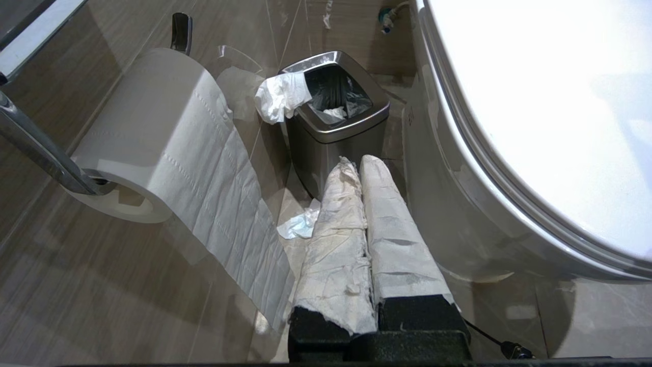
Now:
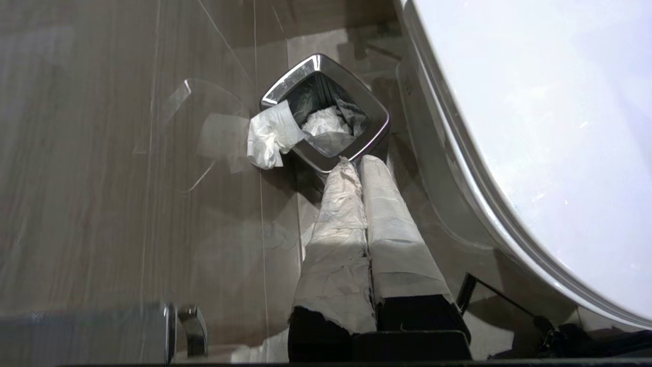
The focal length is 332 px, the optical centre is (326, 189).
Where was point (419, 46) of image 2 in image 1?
[427, 29]
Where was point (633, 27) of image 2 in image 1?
[605, 44]
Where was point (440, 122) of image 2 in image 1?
[435, 85]
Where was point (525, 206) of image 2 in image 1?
[503, 139]
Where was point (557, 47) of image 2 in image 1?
[542, 43]
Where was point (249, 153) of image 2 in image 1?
[257, 100]
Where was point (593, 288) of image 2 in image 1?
[562, 214]
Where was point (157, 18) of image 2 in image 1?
out of view
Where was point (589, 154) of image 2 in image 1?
[564, 113]
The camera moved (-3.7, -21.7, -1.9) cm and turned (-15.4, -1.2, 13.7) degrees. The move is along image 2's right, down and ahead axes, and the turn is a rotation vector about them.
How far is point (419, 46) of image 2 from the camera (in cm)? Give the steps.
In image 1: (427, 29)
Lens distortion: small
Corrected for the turn = (427, 29) rotated by (15.4, 1.2, -13.7) degrees = (395, -129)
Disparity in y = -129 − 46 = -175 px
Pixels from centre = -129 − 189 = -318 px
Depth = (focal length × move down − pixels from centre × move ahead) / disparity = (332 × (-21.7) − (-318) × (-1.9)) / (-175) = (-7204.4 − 604.2) / (-175) = -7808.6 / (-175) = 44.6 cm
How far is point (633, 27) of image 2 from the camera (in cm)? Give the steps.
In image 1: (605, 44)
Lens distortion: small
Corrected for the turn = (605, 44) rotated by (15.4, 1.2, -13.7) degrees = (615, -169)
Disparity in y = -169 − 27 = -196 px
Pixels from centre = -169 − 189 = -358 px
Depth = (focal length × move down − pixels from centre × move ahead) / disparity = (332 × (-21.7) − (-358) × (-1.9)) / (-196) = (-7204.4 − 680.2) / (-196) = -7884.6 / (-196) = 40.2 cm
